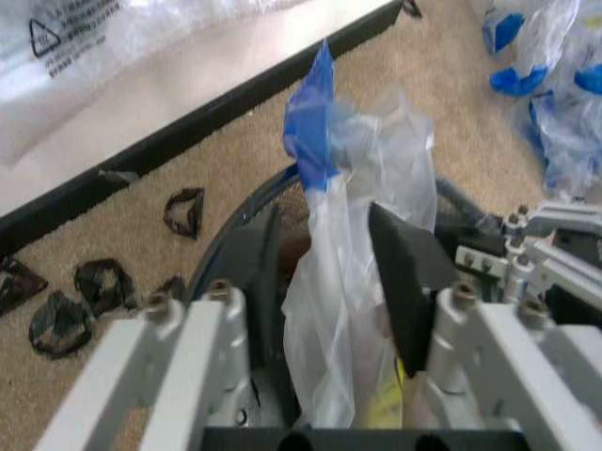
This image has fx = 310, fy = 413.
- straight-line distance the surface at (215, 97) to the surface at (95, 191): 7.5 inches
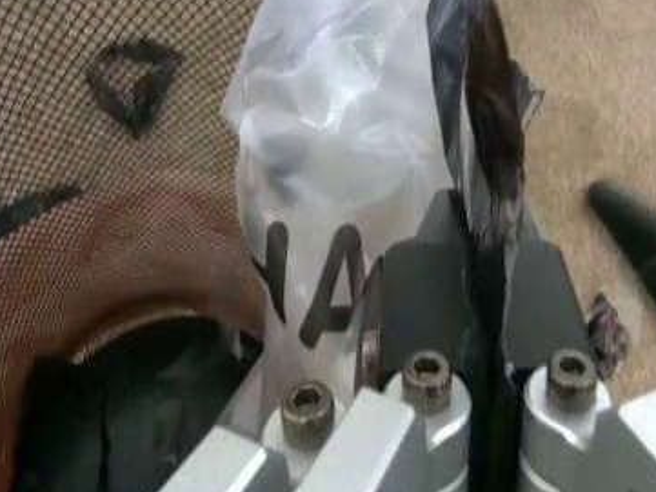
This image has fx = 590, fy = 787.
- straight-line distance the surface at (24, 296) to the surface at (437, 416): 15.4 inches
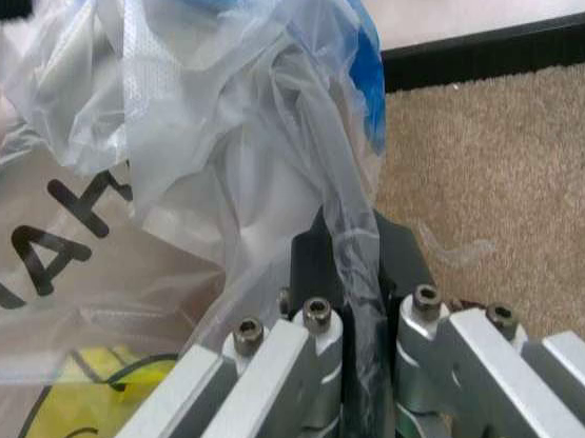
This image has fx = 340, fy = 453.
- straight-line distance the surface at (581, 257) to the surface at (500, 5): 8.2 inches
